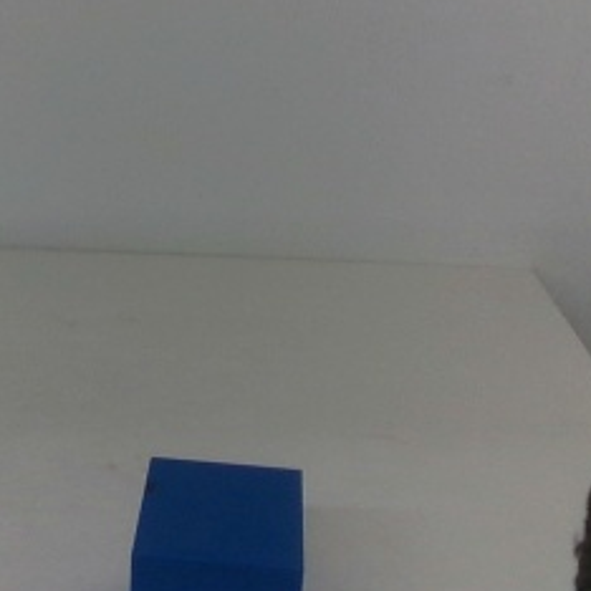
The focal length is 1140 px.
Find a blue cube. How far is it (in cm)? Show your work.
Location: (218, 551)
Edge pixels: (131, 571), (300, 579)
Size in pixels = sqrt((300 - 131)^2 + (579 - 571)^2) = 169 px
Real size: about 4.8 cm
Depth = focal length * real size / size in pixels = 1140 * 4.8 / 169 = 32.4 cm
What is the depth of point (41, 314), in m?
0.59
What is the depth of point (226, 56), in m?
0.62
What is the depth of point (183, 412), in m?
0.50
